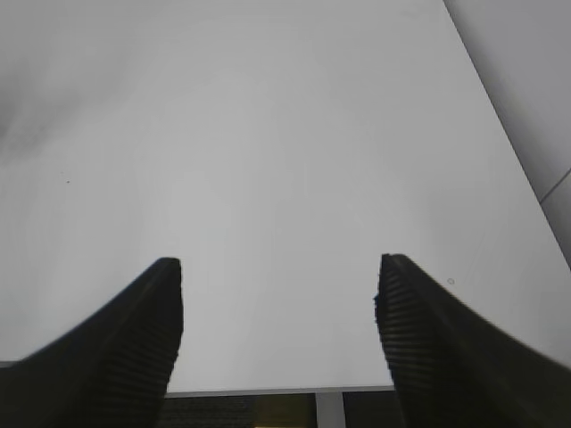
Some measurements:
What is the distance between the camera and the spot at column 527, row 215?
1) 17.0 cm
2) 10.8 cm
3) 26.9 cm
4) 42.6 cm
4)
the depth at the spot at column 495, row 267?
1) 39.0 cm
2) 17.5 cm
3) 26.1 cm
4) 11.7 cm
1)
How much farther than the spot at column 57, row 124 is the spot at column 309, row 20 from the camera?
1) 6.9 cm
2) 62.2 cm
3) 14.4 cm
4) 29.9 cm
3)
distance camera the spot at column 428, row 81
1) 54.0 cm
2) 182.9 cm
3) 81.1 cm
4) 121.8 cm
1)
How far is the spot at column 127, row 36 from where the picture was taken?
1) 55.3 cm
2) 30.1 cm
3) 101.7 cm
1)
